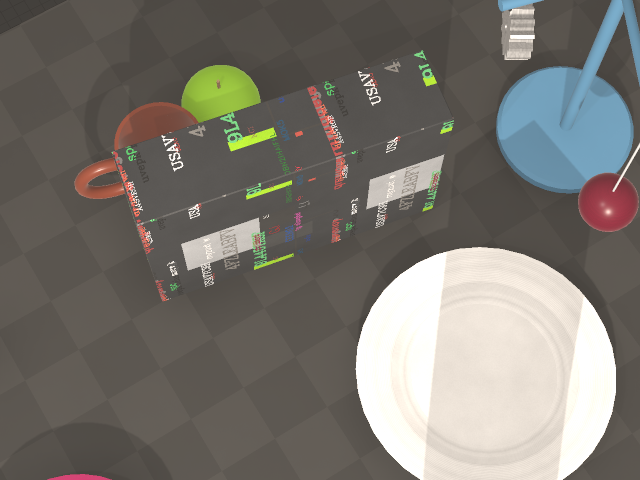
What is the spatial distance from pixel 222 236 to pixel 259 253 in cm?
6.4

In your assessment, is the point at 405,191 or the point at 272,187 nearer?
the point at 272,187

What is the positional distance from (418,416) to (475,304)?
0.325 feet

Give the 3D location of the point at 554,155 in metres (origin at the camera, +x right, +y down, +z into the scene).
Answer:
(0.186, -0.067, 1.014)

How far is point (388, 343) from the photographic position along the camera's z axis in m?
0.960

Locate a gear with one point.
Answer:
[518,33]

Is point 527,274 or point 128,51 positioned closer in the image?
point 527,274

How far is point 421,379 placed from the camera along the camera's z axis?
95.8 cm

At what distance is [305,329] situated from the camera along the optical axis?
0.975m

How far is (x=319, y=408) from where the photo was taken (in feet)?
3.129

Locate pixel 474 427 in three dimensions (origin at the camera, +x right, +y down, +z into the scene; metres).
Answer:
(0.114, 0.138, 0.946)

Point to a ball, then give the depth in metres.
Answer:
(608, 202), 0.871 metres

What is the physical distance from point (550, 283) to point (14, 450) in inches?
16.49

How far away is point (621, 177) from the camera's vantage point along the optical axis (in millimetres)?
849

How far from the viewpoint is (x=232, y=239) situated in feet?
3.007

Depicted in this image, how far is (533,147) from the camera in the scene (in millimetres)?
1017

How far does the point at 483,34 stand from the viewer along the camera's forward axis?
1.069 meters

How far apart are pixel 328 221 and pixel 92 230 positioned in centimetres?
19.0
